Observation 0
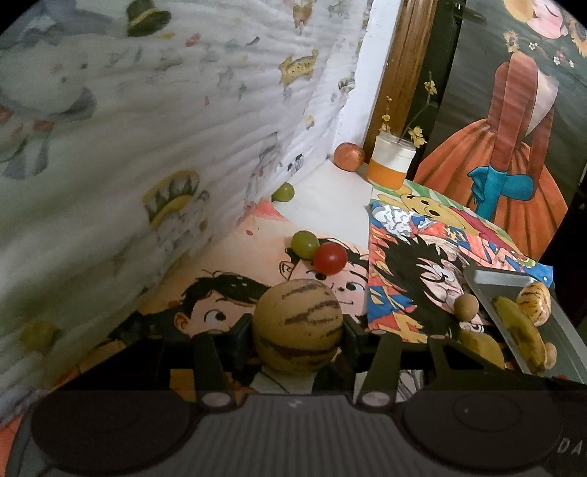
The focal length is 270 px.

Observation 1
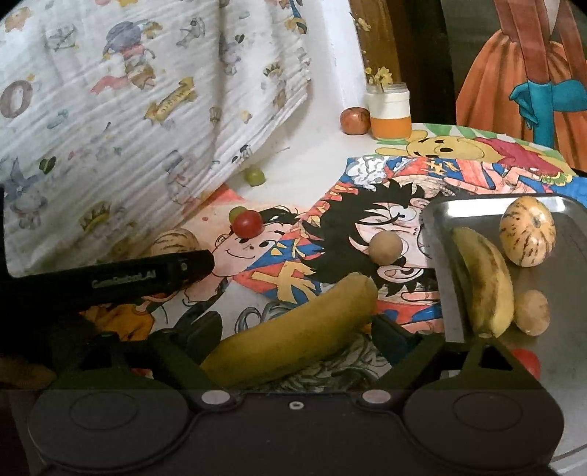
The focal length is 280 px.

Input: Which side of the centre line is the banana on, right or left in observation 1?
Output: right
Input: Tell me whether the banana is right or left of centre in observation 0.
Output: right
